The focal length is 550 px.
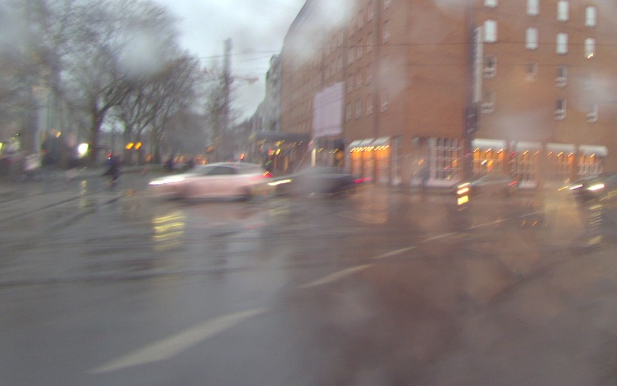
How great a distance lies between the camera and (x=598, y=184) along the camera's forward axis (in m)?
27.7

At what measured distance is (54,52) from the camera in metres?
52.1

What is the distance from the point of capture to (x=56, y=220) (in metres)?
12.3

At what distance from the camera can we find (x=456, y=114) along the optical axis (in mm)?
42136

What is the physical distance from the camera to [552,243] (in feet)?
32.8

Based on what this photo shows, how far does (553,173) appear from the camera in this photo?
47734 mm

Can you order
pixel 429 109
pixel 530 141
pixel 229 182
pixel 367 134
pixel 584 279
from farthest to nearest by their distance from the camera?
pixel 367 134 → pixel 530 141 → pixel 429 109 → pixel 229 182 → pixel 584 279

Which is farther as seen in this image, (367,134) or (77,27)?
(77,27)

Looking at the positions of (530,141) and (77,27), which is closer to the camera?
(530,141)

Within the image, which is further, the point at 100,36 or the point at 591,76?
the point at 100,36

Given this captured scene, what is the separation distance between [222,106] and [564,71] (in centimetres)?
2903

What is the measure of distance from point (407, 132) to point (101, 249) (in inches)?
1339

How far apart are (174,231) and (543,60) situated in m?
42.1

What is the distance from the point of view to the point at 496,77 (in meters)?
42.9

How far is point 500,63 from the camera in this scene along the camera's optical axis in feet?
141

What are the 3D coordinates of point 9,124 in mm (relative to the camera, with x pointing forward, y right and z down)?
(36390, -17754, -4014)

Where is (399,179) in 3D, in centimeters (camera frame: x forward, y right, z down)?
(4096, 691, -98)

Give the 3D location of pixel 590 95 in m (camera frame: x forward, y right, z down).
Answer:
(46.54, 25.62, -8.53)

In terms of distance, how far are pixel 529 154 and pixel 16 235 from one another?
42.2m

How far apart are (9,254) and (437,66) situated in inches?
1467

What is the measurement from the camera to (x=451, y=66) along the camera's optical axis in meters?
41.6

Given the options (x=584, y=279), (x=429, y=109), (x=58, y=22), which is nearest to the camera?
(x=584, y=279)

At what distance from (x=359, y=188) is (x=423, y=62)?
17832 mm
